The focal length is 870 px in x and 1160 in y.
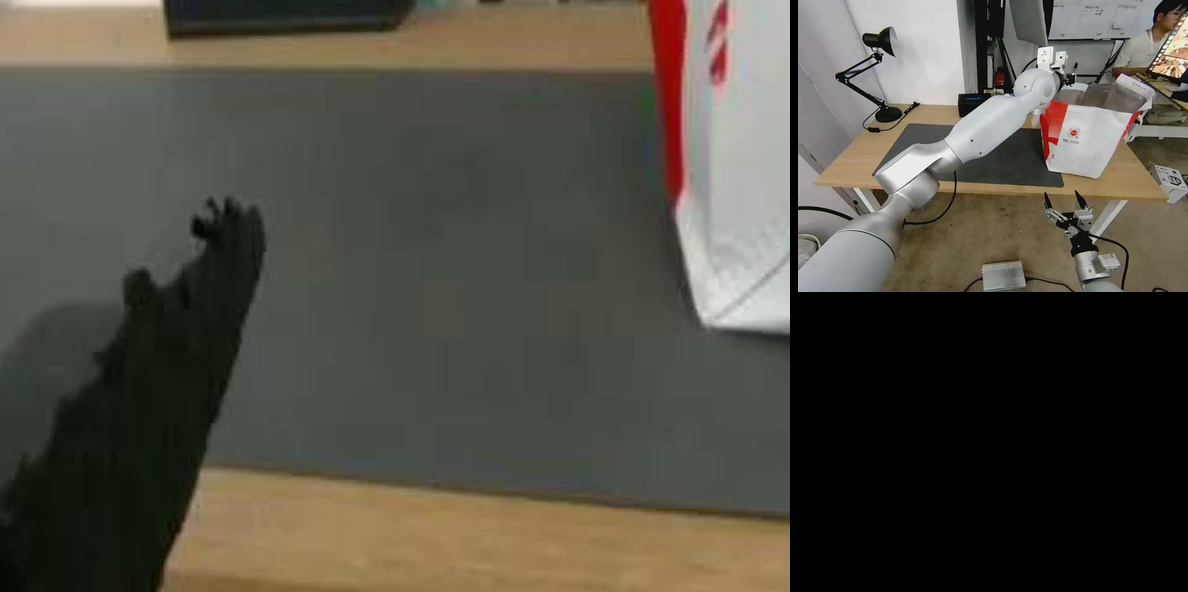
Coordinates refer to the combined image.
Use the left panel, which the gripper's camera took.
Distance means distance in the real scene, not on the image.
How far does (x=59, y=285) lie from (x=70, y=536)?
0.335 metres

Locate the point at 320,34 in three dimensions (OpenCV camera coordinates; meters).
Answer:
(-0.061, -0.169, 0.761)

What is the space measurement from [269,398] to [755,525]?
0.165 meters

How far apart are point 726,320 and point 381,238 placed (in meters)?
0.168

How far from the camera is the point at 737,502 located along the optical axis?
236mm

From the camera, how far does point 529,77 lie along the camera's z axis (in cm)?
59.6

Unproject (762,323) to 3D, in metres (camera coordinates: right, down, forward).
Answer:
(0.128, 0.007, 0.288)

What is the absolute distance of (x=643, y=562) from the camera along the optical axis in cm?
22.9

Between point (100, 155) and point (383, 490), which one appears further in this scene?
point (100, 155)

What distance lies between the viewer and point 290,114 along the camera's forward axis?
577mm

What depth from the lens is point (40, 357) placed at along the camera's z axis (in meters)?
0.098

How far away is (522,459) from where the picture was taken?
26.5 cm

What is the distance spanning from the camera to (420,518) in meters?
0.255

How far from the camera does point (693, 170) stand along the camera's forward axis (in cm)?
29.6

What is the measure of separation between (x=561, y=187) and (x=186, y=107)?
0.295m

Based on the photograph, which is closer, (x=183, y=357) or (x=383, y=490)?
(x=183, y=357)

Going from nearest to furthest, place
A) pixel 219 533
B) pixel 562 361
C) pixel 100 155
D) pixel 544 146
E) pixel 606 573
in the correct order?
pixel 606 573
pixel 219 533
pixel 562 361
pixel 544 146
pixel 100 155

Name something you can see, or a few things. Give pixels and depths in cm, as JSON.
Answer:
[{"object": "dark grey mat", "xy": [406, 248], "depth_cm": 39.6}]
